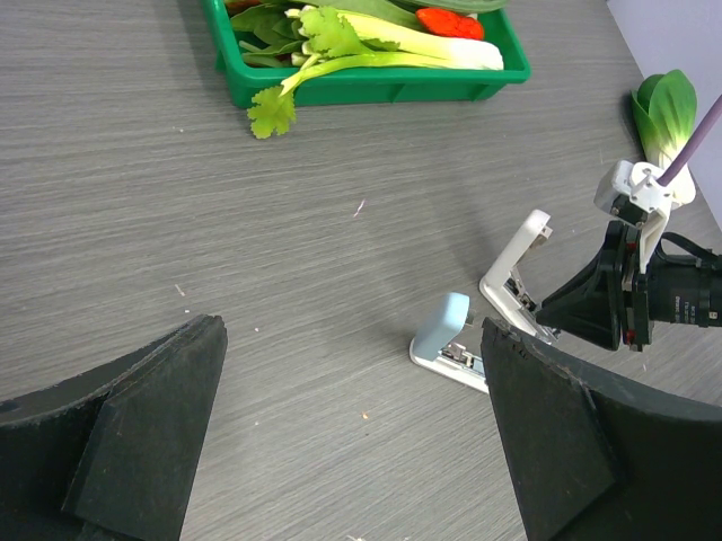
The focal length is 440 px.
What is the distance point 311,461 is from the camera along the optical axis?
0.348m

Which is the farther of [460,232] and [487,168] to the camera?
[487,168]

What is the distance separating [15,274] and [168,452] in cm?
27.8

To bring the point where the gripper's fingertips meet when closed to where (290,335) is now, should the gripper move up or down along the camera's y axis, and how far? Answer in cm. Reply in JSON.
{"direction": "down", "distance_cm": 3.4}

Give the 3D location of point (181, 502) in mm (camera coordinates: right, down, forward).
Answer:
(-47, 59, 113)

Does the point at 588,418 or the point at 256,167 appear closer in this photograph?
the point at 588,418

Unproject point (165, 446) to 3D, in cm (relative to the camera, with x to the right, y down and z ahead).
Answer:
(-4.6, 4.1, 10.4)

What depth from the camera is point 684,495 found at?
6.1 centimetres

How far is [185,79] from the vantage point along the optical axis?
1.316 ft

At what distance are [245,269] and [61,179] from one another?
15.2 centimetres

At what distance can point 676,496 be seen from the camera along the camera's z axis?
6.2cm

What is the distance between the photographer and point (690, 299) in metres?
0.335

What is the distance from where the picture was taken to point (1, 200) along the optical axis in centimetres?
31.1

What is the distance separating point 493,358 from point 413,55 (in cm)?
38.8

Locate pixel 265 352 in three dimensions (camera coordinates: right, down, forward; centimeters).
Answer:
(-7.8, 6.4, 35.9)

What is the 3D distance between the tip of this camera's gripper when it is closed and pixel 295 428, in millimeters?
233

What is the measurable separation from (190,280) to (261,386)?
10.1 cm

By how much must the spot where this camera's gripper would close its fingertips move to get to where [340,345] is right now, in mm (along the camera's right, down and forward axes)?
(-16, 45, 239)

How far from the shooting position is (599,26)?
2.550 ft

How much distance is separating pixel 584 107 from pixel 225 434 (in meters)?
0.679

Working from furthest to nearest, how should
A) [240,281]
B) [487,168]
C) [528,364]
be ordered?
[487,168] > [240,281] > [528,364]

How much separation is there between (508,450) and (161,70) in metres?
0.418

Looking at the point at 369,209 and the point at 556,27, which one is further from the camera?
the point at 556,27

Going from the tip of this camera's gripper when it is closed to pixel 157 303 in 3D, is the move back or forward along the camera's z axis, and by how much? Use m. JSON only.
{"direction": "forward", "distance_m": 0.185}

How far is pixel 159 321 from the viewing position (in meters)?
0.332

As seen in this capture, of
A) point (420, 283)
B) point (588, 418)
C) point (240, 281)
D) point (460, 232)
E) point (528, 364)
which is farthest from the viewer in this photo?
point (460, 232)

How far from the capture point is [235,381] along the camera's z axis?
1.121 feet
